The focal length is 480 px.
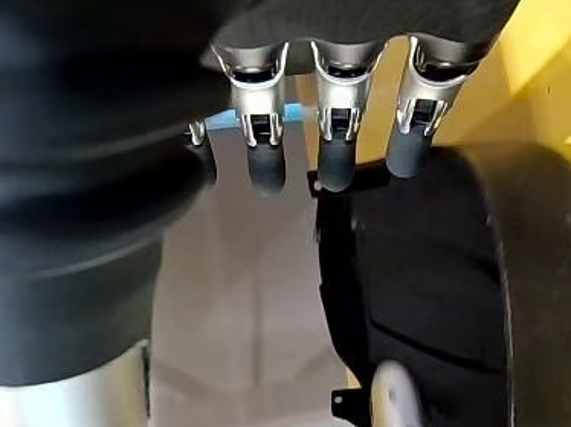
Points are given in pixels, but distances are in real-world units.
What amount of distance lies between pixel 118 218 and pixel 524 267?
16.1cm

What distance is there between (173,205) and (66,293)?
0.056 ft

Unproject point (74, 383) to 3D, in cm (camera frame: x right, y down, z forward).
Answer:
(-3.0, 2.4, 6.9)

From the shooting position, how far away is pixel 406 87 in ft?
0.476

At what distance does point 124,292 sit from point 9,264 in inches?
0.58

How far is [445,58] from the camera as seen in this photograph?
123mm

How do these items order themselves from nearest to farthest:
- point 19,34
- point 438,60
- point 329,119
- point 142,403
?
point 19,34 → point 142,403 → point 438,60 → point 329,119

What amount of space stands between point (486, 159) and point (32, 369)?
0.188 m

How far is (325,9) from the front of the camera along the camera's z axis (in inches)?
3.16

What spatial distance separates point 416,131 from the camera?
156 millimetres

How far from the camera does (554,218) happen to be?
0.185m

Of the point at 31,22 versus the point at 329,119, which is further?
the point at 329,119

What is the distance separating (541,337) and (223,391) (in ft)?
2.191

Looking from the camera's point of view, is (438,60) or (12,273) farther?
(438,60)

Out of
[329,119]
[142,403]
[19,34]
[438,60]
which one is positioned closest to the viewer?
[19,34]

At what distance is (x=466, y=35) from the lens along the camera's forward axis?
3.73 inches

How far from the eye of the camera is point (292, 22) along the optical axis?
0.271 ft

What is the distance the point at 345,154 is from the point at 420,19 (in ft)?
0.293

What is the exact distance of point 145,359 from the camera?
0.077 metres

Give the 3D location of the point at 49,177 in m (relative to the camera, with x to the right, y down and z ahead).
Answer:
(-0.025, -0.004, 0.054)

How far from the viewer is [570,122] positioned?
8.45 inches

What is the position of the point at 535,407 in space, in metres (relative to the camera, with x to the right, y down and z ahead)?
(0.093, 0.072, 0.168)

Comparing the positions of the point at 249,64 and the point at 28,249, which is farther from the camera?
the point at 249,64
